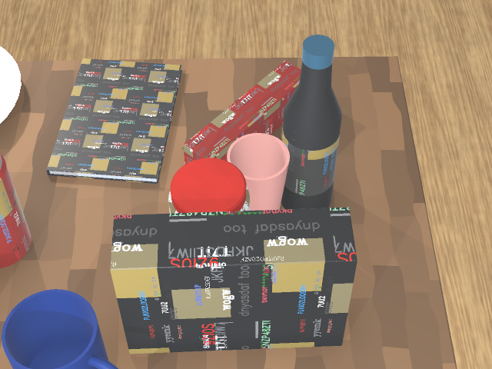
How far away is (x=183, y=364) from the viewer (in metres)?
0.83

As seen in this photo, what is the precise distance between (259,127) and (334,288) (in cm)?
29.0

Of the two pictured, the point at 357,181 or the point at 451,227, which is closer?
the point at 357,181

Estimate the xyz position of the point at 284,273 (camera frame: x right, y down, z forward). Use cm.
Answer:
(3.4, 7.8, 73.8)

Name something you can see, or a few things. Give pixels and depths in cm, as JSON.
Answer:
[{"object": "book", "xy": [117, 121], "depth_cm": 102.9}, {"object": "cup", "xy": [261, 164], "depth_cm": 91.6}]

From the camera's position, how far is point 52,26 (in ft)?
8.28

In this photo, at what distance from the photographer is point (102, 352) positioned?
783 mm

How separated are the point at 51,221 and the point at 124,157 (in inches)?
4.54

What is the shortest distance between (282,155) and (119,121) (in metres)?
0.25

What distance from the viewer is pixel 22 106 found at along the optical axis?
3.478ft

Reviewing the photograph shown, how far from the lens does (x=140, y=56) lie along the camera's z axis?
2.44 meters

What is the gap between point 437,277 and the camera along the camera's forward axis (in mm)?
899

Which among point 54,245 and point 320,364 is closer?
point 320,364

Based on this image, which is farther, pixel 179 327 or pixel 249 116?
pixel 249 116

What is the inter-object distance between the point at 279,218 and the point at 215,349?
0.561 ft

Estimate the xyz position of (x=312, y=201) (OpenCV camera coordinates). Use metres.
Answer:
(0.073, 0.019, 0.927)

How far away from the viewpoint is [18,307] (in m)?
0.77

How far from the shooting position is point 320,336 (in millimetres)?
830
